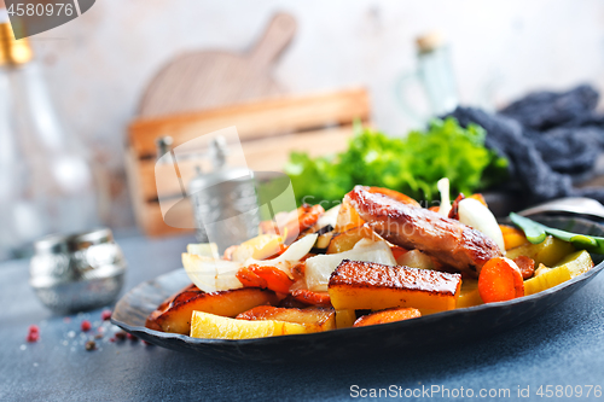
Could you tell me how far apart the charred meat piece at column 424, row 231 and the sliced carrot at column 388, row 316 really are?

Around 61 millimeters.

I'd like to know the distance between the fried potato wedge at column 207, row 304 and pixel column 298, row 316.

Around 58 millimeters.

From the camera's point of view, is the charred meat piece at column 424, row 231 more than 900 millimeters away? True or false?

False.

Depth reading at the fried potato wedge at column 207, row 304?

Around 413 millimeters.

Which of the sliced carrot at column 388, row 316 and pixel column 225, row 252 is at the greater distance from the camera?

Pixel column 225, row 252.

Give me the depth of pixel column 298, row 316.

Around 392 millimeters.

